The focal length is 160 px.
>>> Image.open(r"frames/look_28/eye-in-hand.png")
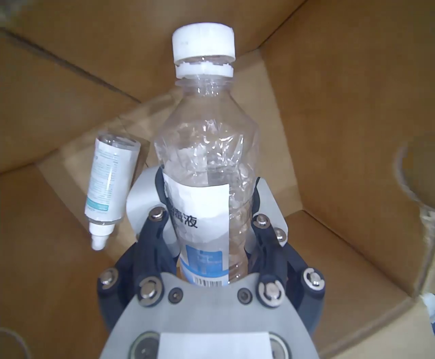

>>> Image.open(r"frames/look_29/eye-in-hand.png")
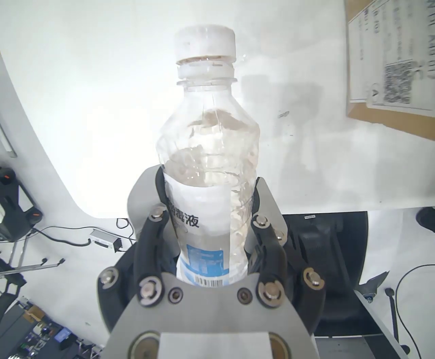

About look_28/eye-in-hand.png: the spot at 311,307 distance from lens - 0.06 metres
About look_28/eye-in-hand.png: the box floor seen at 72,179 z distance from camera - 0.20 metres
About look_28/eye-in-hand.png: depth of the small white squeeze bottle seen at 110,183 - 0.17 metres
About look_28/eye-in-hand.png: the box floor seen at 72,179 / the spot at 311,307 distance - 0.27 metres
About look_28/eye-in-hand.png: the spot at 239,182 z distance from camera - 0.09 metres
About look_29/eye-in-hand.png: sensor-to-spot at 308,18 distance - 0.15 metres
